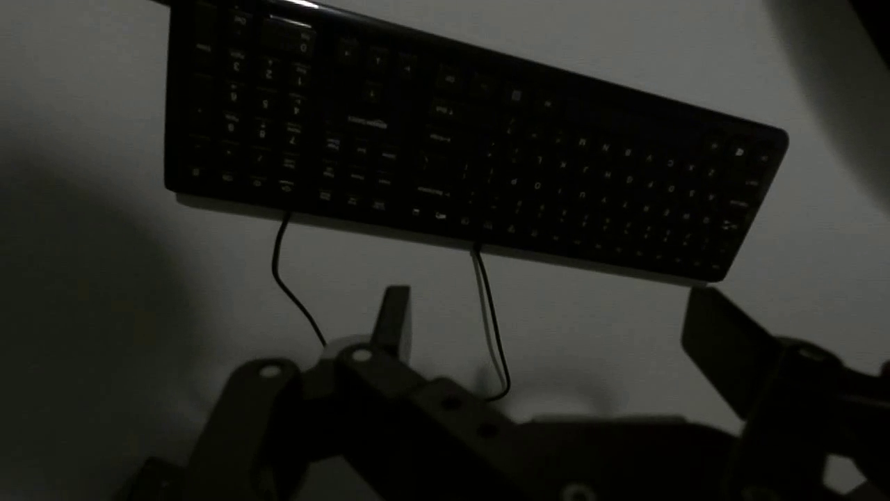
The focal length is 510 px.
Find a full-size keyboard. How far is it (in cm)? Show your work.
Location: (466, 142)
Opposite edges: (165, 89), (769, 187)
Size in pixels = sqrt((769 - 165)**2 + (187 - 89)**2) = 612 px
Physical size ~ 45.0 cm
Distance from the camera = focal length * physical size / size in pixels = 510 * 45.0 / 612 = 37.5 cm
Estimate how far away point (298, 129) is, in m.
0.337
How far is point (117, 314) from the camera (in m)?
0.395
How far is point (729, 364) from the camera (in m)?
0.134
